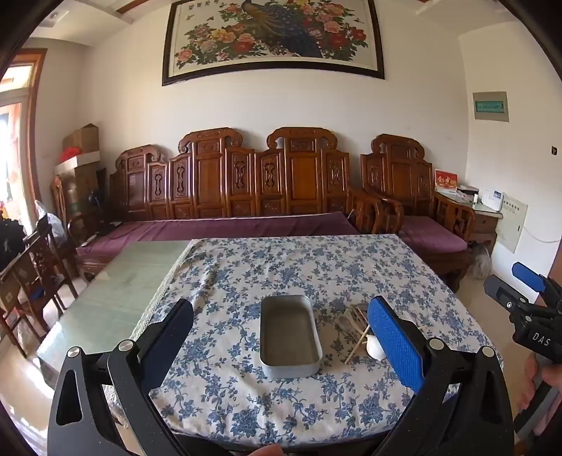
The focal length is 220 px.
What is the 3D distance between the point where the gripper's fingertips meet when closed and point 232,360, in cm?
38.0

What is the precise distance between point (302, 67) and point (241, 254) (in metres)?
1.450

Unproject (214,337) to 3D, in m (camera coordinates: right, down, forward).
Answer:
(-0.162, 0.240, 0.469)

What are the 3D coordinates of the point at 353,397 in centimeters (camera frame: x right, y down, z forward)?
(14.1, 30.7, 31.6)

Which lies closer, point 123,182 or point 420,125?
point 420,125

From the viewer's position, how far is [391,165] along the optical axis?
1.490 metres

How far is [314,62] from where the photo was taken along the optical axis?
1.226m

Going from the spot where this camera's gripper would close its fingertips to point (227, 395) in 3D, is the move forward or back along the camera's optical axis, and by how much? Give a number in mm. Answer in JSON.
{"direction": "forward", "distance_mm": 200}

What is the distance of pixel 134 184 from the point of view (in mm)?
1533

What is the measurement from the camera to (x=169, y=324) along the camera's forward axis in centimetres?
8.7

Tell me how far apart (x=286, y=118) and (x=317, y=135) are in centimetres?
26.3

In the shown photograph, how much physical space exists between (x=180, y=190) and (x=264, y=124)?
32.49 inches

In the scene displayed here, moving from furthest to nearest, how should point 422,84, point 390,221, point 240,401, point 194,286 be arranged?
point 422,84, point 390,221, point 194,286, point 240,401

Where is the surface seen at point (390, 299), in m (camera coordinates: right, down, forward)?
(0.330, 0.181, 0.572)

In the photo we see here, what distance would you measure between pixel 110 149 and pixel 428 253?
2687 mm

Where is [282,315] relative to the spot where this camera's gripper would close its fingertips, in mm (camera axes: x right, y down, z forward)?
(5, 164, 409)

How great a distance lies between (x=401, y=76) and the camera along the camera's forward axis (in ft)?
4.020

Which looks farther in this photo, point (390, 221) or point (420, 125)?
point (420, 125)

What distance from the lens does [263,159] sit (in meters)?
1.507

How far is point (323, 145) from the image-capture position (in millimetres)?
1478

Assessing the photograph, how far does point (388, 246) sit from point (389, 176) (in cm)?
91.4

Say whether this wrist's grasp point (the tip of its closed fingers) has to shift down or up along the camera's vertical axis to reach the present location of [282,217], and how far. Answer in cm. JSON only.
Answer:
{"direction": "up", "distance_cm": 18.7}

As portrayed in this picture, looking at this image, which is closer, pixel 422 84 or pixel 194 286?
pixel 194 286

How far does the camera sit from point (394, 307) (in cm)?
53.7

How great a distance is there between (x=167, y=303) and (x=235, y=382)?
33.7 cm

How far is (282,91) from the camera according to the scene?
134.7cm

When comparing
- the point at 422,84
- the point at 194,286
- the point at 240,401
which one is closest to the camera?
the point at 240,401
